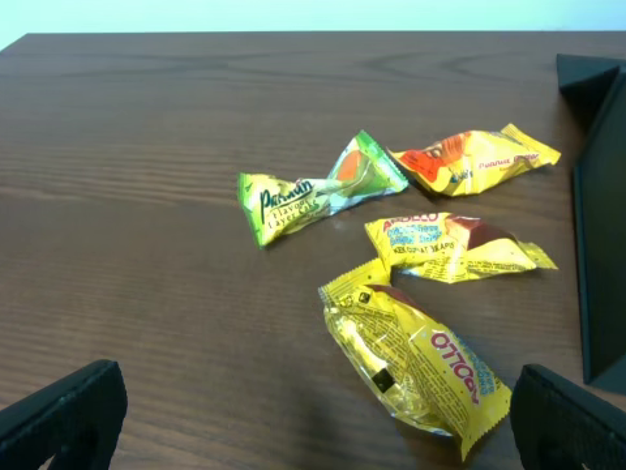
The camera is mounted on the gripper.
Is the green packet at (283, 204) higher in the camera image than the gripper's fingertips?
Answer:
Yes.
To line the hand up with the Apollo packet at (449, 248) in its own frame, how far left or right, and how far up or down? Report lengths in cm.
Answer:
Right: 8.5 cm, down: 5.2 cm.
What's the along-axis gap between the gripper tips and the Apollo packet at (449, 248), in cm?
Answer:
About 16.4 cm.
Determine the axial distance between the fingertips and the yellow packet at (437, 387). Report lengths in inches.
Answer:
About 3.0 in.
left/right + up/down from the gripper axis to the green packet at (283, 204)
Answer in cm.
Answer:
Left: 2.1 cm, down: 3.7 cm.
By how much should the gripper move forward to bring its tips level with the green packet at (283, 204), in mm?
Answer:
About 202 mm.
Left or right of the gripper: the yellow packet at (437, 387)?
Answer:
Right.
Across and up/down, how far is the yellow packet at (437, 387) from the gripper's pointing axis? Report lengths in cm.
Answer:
Right: 5.9 cm, down: 8.0 cm.
